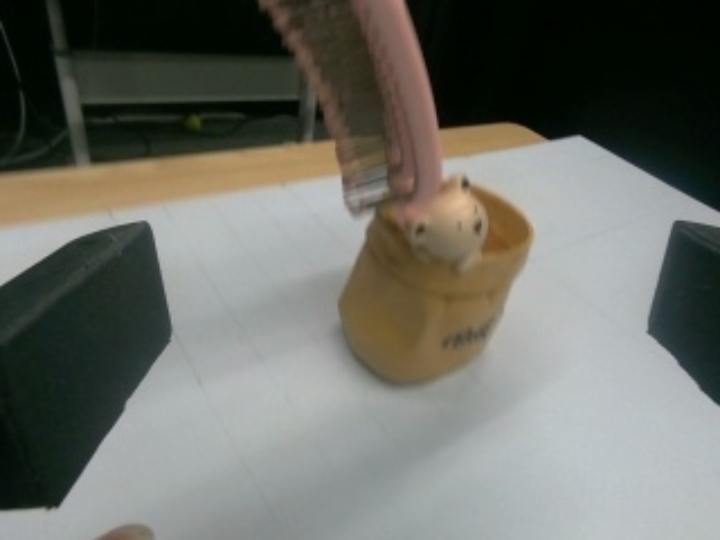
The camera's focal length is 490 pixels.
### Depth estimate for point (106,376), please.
7.1 cm.

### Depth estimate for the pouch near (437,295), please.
20.4 cm.

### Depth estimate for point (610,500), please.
20.7 cm.

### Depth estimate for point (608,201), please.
45.0 cm.

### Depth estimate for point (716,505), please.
21.3 cm.

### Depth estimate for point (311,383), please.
23.2 cm.

